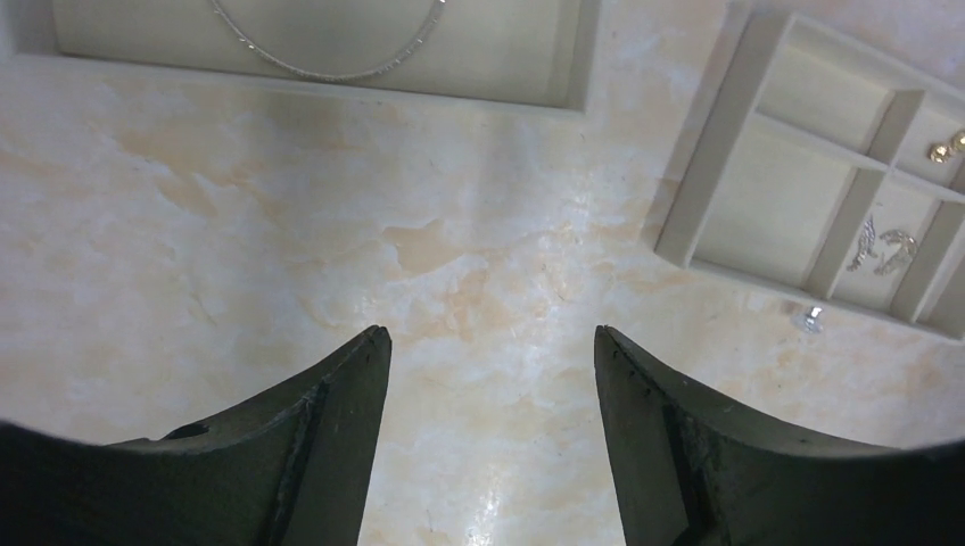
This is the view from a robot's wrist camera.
Exercise: find the lateral displacement from the fingertips to the cream divided tray at (829, 120). Use inches.
right 7.7 inches
Quick check: fingertips to the cream divided tray at (829, 120), along the approach axis, how far (inches)?
6.6 inches
